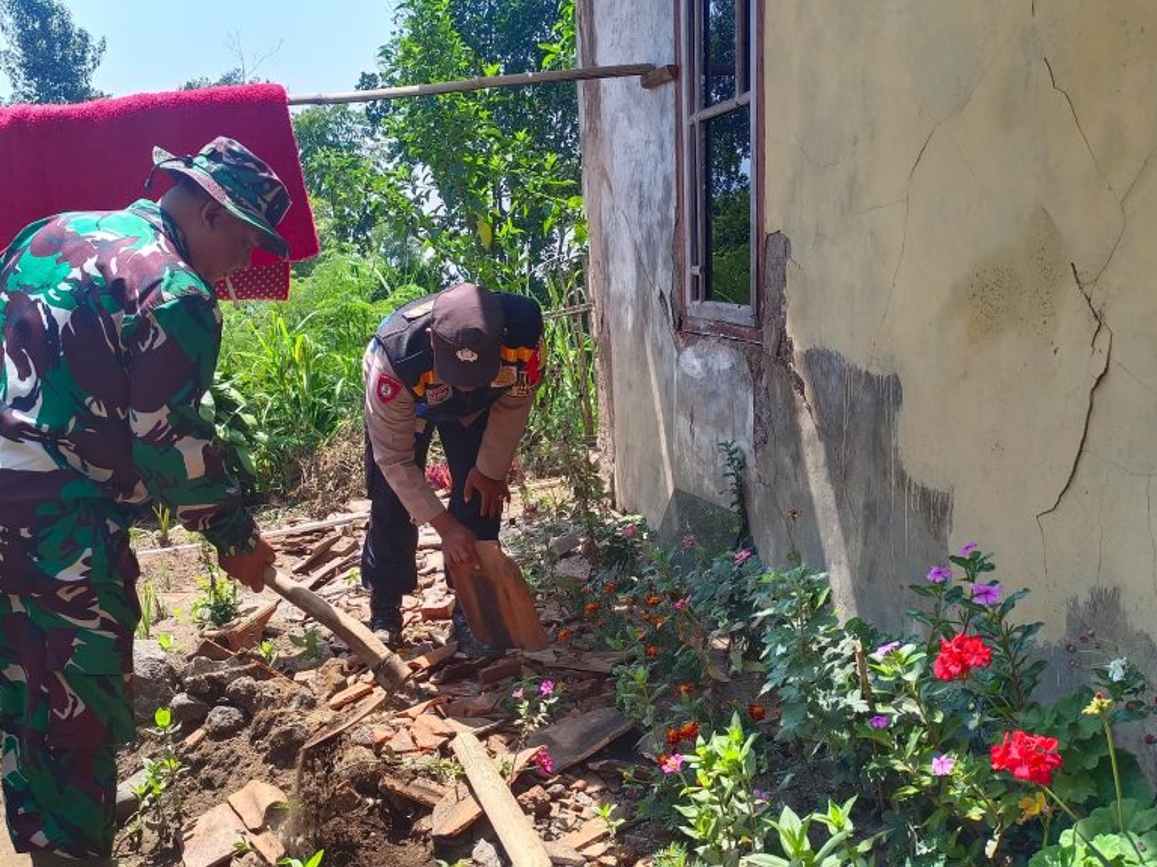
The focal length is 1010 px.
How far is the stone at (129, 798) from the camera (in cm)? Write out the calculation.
Edge pixels: (138, 769), (123, 821)
Physical span ≈ 17.0 cm
Span in pixels = sqrt((138 - 123)^2 + (821 - 769)^2) = 54 px
Depth = focal length * physical span / span in pixels = 1010 * 17.0 / 54 = 318.0 cm
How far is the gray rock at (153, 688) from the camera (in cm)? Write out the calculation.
Edge pixels: (141, 639), (144, 725)
Physical span ≈ 32.6 cm
Span in pixels = sqrt((144 - 141)^2 + (725 - 639)^2) = 86 px
Depth = focal length * physical span / span in pixels = 1010 * 32.6 / 86 = 382.9 cm
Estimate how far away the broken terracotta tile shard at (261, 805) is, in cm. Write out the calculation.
Edge pixels: (239, 818), (281, 790)
Physical span ≈ 15.9 cm
Span in pixels = sqrt((281 - 239)^2 + (818 - 790)^2) = 50 px
Depth = focal length * physical span / span in pixels = 1010 * 15.9 / 50 = 321.2 cm
